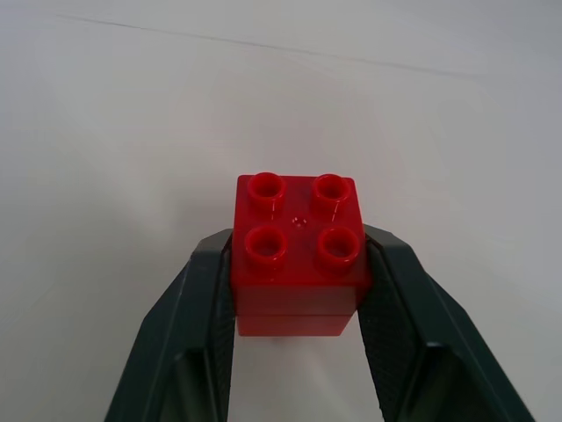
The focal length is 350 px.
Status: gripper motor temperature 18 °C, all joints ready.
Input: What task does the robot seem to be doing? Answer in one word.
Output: Grasping
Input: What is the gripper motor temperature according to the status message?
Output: The gripper motor temperature is 18 °C.
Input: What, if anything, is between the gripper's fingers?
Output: A red toy brick
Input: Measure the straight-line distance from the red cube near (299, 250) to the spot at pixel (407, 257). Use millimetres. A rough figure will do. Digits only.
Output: 23
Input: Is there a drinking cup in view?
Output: No, there isn't.
